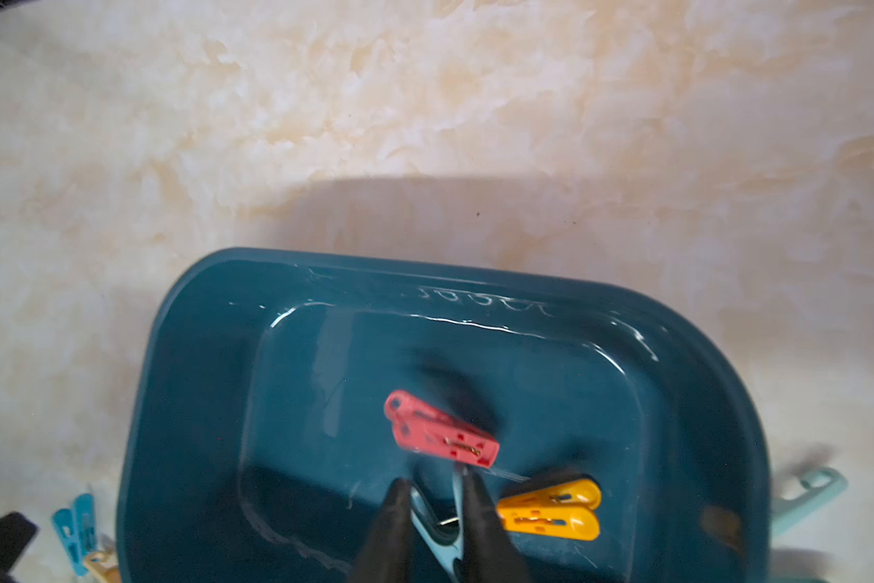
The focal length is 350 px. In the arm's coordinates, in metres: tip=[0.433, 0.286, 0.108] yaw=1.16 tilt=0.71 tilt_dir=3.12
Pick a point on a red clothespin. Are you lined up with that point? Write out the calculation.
Red clothespin: at (429, 432)
Going straight down, the gripper lands at: (487, 446)
Gap right in the picture ≈ -0.027 m
Gap up in the picture ≈ 0.005 m
Picture right, in the arm's axes = (cos(yaw), sin(yaw)) = (cos(1.16), sin(1.16)) = (0.399, 0.917)
Picture up, in the arm's axes = (-sin(yaw), cos(yaw)) = (-0.917, 0.399)
Move = gap right × picture right + gap up × picture up = -0.027 × (0.399, 0.917) + 0.005 × (-0.917, 0.399) = (-0.015, -0.023) m
New position = tip + move = (0.433, 0.286) + (-0.015, -0.023) = (0.418, 0.263) m
Distance to move = √((-0.015)² + (-0.023)²) = 0.027 m
Lined up (within 0.02 m)? 0.027 ≥ 0.02, so no
